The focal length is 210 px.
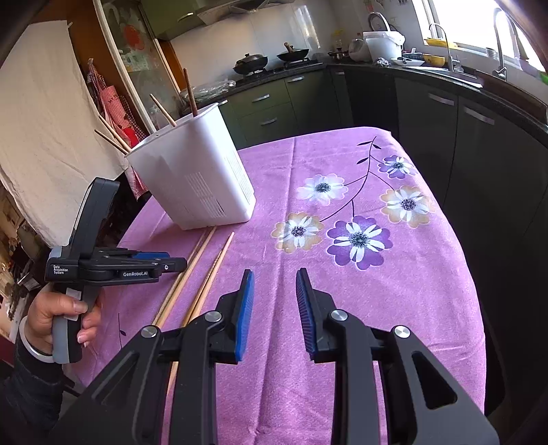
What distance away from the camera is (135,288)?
269 millimetres

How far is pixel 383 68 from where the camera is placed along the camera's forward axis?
0.696 metres

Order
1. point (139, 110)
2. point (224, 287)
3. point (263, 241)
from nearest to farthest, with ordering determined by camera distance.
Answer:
point (224, 287)
point (263, 241)
point (139, 110)

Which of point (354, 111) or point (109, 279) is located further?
point (354, 111)

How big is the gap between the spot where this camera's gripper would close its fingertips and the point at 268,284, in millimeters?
85

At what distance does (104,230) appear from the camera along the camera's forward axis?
54.71 inches

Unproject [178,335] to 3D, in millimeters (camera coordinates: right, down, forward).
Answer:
(-37, 43, 69)

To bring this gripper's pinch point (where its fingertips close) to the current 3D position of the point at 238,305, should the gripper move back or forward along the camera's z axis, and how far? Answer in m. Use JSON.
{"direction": "back", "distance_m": 0.041}

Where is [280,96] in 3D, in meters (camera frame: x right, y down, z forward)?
(0.066, -1.049, 1.475)

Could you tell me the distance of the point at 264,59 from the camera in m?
1.398

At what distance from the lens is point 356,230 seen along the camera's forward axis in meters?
0.222

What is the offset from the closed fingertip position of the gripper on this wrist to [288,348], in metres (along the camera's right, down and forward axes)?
(0.013, 0.067, 0.028)

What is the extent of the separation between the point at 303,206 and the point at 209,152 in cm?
13.8

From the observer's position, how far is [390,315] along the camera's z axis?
0.484 feet

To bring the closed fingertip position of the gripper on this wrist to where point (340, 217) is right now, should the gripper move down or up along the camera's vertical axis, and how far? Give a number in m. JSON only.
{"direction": "up", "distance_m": 0.046}

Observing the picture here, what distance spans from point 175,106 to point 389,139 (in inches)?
66.44

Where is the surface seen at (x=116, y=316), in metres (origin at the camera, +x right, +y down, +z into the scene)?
(-0.240, 0.140, 0.236)

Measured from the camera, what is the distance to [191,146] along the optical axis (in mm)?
206

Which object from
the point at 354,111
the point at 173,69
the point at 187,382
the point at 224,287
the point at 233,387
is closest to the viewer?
the point at 187,382

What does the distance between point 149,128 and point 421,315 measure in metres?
1.390

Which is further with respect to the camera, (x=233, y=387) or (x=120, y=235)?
(x=120, y=235)

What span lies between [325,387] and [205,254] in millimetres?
215

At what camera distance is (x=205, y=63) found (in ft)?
5.129

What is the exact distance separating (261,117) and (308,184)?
1.543 m

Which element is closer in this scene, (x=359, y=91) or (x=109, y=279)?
(x=109, y=279)

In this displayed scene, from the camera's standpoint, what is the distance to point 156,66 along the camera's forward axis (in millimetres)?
1142

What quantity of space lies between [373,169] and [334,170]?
63 millimetres
